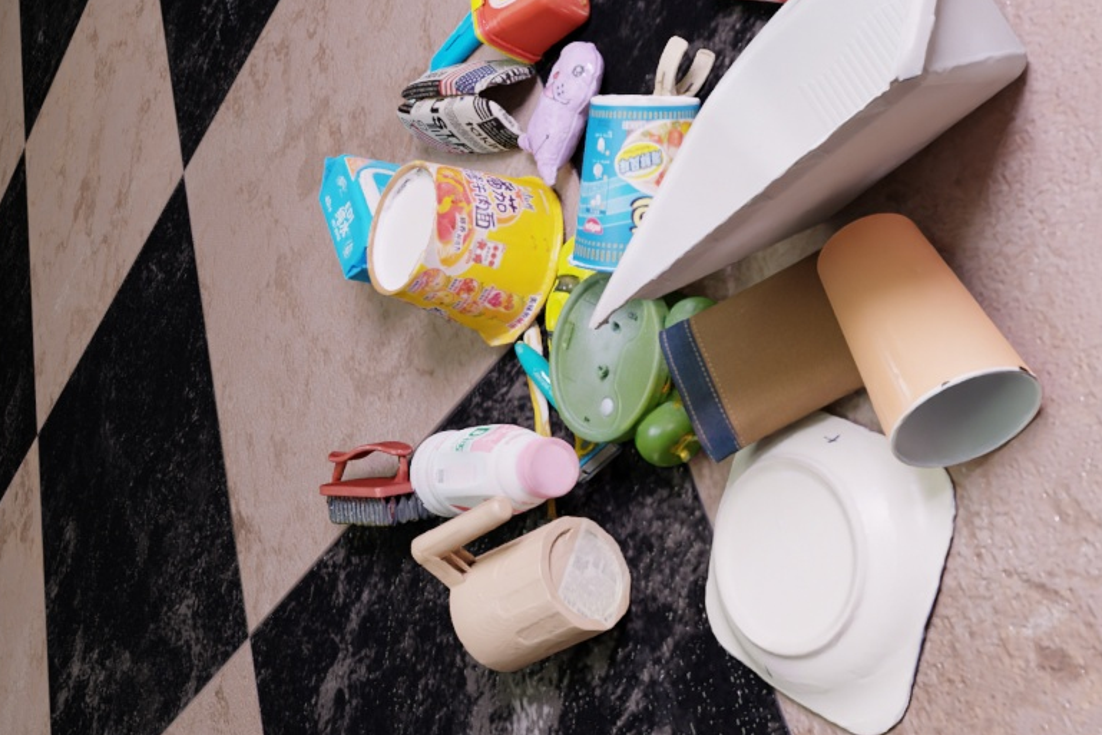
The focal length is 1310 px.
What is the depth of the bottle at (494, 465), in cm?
96.3
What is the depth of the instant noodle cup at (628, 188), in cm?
85.4
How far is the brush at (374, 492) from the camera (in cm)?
115.4
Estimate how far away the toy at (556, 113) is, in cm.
101.7
